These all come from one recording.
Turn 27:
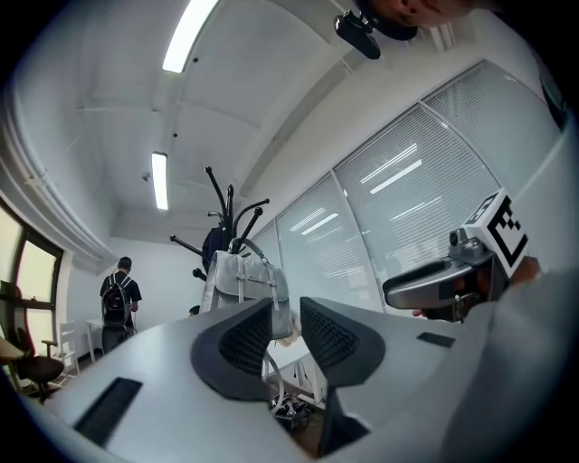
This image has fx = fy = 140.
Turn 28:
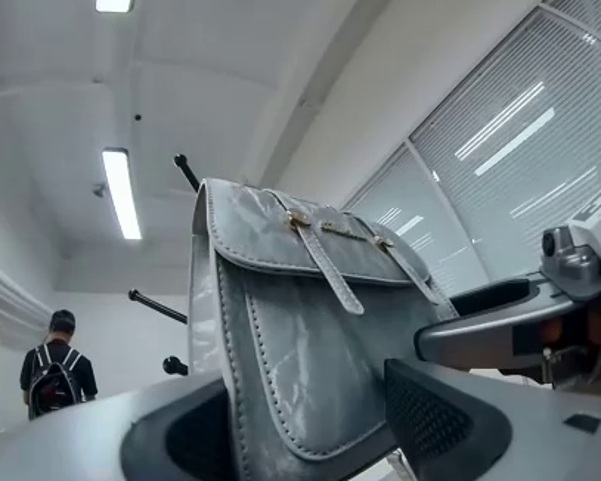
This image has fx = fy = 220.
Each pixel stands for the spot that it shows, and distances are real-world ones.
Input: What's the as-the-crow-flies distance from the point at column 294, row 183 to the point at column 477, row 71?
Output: 6.5 feet
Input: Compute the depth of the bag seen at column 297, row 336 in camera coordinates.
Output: 0.3 feet
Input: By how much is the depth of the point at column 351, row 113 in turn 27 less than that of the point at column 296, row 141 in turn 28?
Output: 3.9 feet
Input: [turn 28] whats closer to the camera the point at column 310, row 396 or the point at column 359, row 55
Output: the point at column 310, row 396
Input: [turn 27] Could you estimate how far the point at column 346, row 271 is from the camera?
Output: 3.8 feet
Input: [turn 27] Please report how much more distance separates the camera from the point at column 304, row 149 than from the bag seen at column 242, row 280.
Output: 4.8 feet
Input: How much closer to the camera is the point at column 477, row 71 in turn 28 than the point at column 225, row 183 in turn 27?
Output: 5.7 feet
